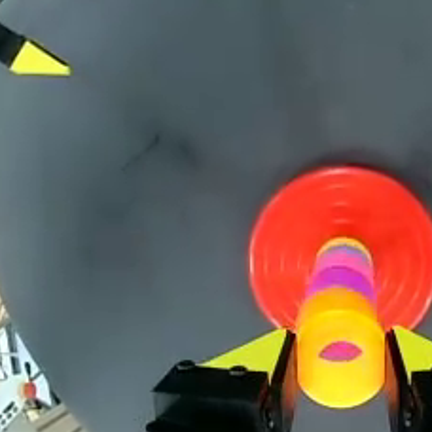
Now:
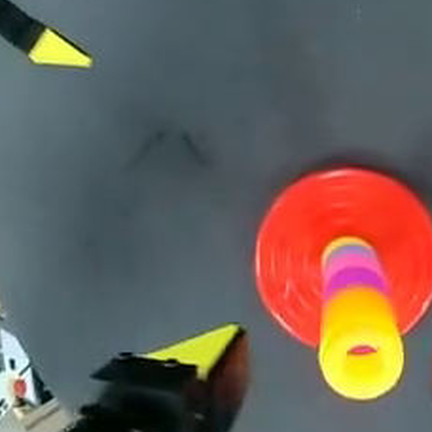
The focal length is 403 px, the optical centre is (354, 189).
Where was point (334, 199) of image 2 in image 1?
[329, 199]
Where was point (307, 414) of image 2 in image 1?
[307, 417]
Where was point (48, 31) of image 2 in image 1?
[27, 43]
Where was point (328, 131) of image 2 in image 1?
[322, 129]
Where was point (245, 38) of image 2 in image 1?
[236, 39]
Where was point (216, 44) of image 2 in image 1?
[208, 46]
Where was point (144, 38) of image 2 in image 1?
[138, 43]
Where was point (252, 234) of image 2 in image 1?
[248, 235]
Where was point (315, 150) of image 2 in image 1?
[308, 149]
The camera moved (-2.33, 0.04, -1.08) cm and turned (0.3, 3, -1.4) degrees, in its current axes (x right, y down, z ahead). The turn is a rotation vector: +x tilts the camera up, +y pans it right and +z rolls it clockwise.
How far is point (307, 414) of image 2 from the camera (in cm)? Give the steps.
In image 1: (307, 417)
Lens distortion: too large to triangulate
Depth ≈ 36.4 cm
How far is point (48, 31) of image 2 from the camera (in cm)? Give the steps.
In image 1: (27, 43)
Lens distortion: too large to triangulate
Depth ≈ 17.2 cm
